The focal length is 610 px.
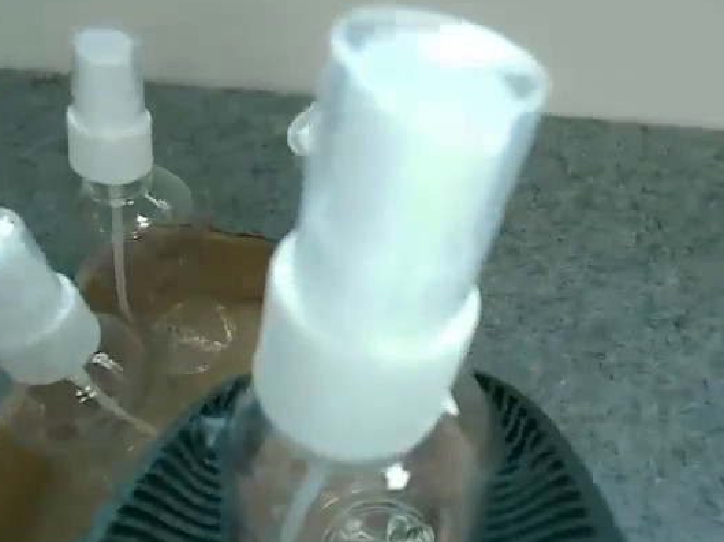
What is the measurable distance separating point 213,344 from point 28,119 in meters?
0.199

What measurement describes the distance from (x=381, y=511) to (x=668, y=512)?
0.586ft

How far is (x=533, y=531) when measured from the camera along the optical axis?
3.32 inches

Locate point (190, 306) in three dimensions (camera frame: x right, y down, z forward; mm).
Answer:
(-77, 16, 283)

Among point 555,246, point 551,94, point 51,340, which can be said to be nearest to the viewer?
point 51,340

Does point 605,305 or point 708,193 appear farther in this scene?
point 708,193

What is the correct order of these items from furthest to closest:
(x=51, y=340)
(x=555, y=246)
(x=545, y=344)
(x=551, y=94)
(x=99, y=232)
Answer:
(x=551, y=94) → (x=555, y=246) → (x=545, y=344) → (x=99, y=232) → (x=51, y=340)

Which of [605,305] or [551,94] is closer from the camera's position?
[605,305]

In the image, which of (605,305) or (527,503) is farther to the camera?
(605,305)

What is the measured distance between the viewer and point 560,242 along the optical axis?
0.305 m

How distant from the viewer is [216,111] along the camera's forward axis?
1.204 feet

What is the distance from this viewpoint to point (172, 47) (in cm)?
37.1

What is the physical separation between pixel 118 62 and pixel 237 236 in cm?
10.5

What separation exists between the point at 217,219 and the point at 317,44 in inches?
4.75

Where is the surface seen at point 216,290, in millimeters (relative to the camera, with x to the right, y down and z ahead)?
(-67, 9, 286)

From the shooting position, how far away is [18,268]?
0.133 metres

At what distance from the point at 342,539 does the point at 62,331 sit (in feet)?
0.286

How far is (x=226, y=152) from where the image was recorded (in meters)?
0.347

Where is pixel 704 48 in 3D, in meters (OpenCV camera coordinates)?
(0.185, -0.121, 0.326)

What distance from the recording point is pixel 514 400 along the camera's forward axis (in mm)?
107

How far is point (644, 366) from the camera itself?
263 millimetres

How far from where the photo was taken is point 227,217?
0.319 metres

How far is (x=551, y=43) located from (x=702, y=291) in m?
0.155
